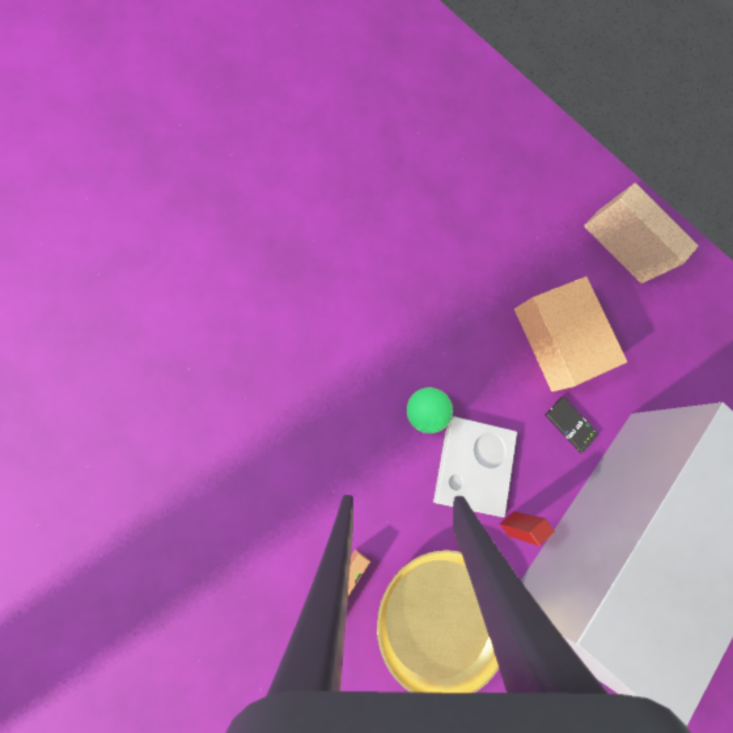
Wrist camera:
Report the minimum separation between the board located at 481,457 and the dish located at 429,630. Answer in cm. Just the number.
4
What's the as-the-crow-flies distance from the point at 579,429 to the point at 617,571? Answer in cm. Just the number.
15
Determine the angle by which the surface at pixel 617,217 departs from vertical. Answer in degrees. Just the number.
0
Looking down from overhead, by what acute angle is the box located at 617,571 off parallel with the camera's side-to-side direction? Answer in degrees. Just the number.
50
